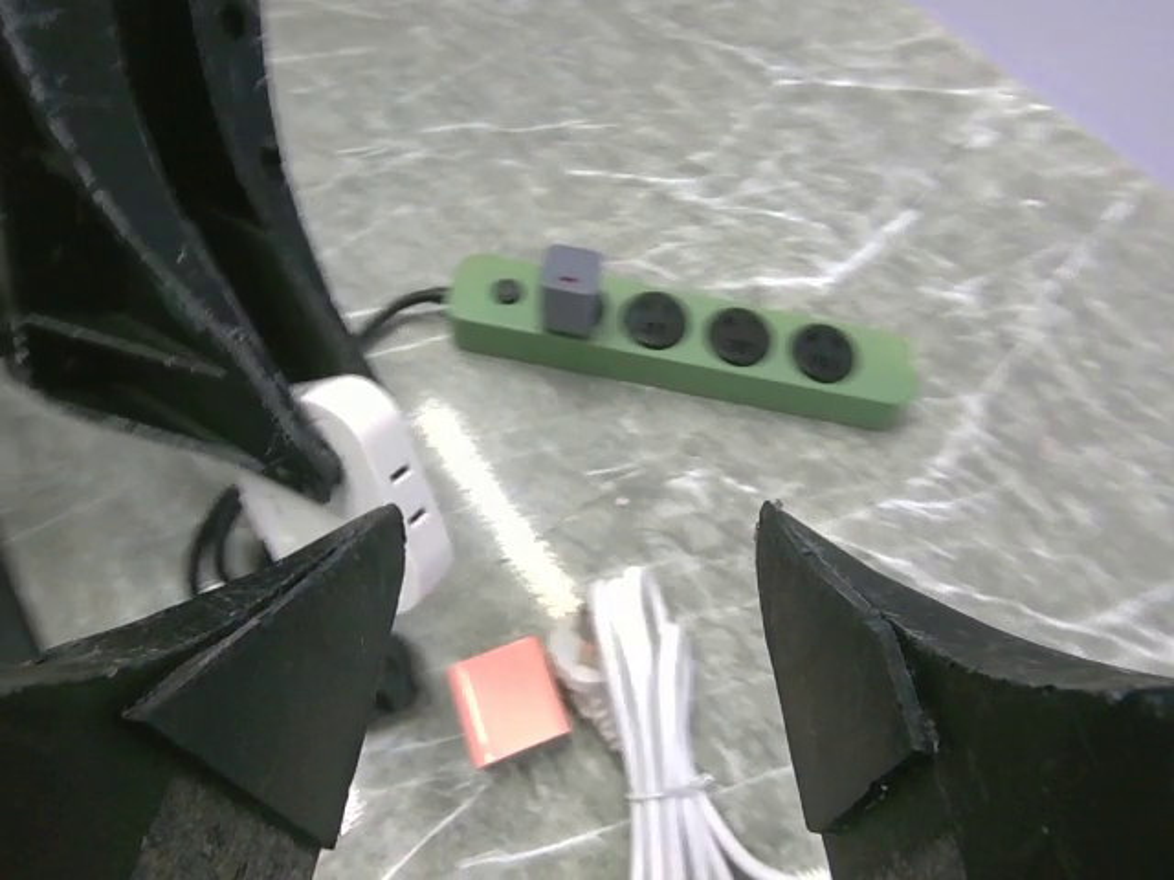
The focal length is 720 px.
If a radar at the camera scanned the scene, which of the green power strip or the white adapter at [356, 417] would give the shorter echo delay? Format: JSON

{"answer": "the white adapter"}

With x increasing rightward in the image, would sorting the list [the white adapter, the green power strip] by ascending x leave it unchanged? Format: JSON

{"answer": "yes"}

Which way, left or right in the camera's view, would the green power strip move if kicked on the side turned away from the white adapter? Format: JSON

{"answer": "left"}

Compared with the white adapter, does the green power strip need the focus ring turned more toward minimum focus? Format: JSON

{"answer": "no"}

